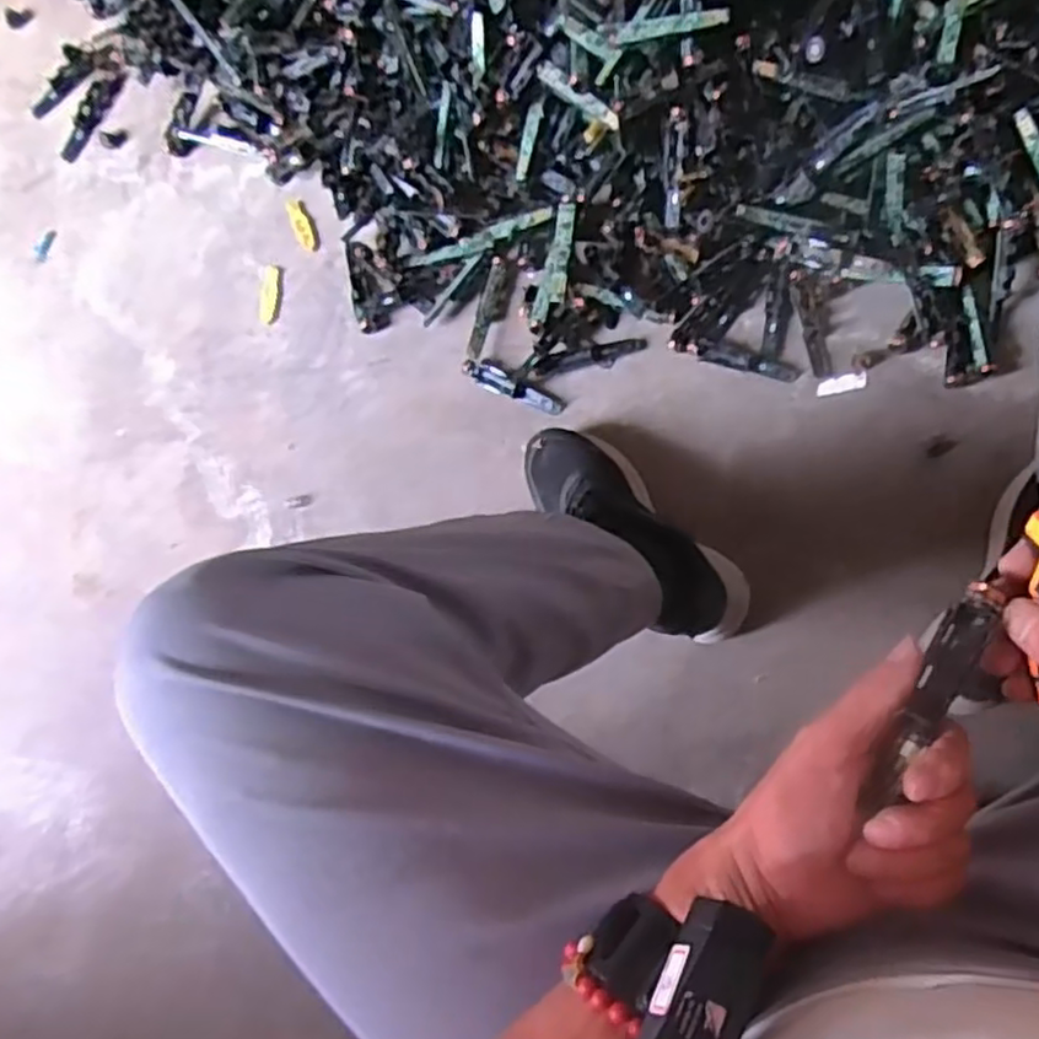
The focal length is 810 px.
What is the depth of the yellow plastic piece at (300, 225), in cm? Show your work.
Opposite edges: (293, 199), (313, 252)
Actual span ≈ 6.3 cm
Apparent span = √((313 - 293)² + (252 - 199)²) = 57 px
Depth = focal length · actual span / apparent span = 810 · 6.3 / 57 = 89.5 cm
